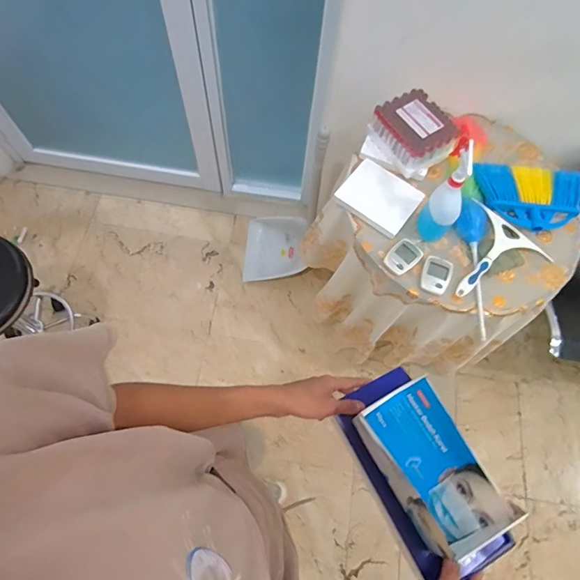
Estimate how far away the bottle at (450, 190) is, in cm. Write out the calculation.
Edge pixels: (473, 151), (419, 237)
Real size ≈ 21.7 cm
Apparent size = sqrt((473 - 419)^2 + (237 - 151)^2) = 102 px
Focal length ≈ 400 px
Depth = focal length * real size / apparent size = 400 * 21.7 / 102 = 85.1 cm
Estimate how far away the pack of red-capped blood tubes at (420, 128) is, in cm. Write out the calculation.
Edge pixels: (386, 101), (438, 163)
Real size ≈ 19.8 cm
Apparent size = sqrt((438 - 386)^2 + (163 - 101)^2) = 81 px
Depth = focal length * real size / apparent size = 400 * 19.8 / 81 = 97.8 cm
